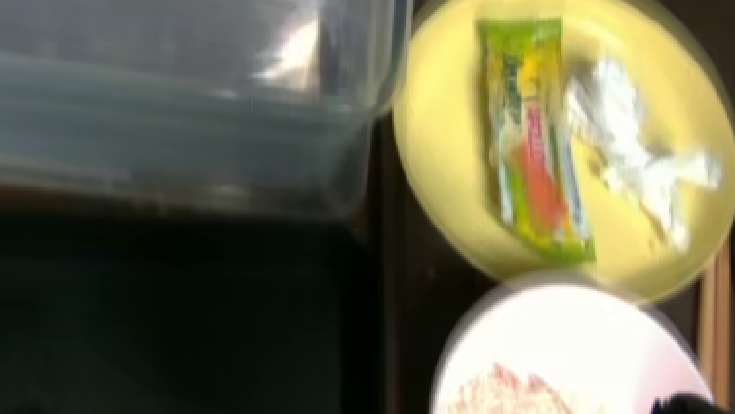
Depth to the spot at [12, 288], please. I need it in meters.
0.266 m
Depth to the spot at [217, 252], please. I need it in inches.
11.0 in
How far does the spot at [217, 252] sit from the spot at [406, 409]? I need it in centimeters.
10.8 cm
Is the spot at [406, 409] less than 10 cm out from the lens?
no
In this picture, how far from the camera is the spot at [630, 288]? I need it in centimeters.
30.9 cm
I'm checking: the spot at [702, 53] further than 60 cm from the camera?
no
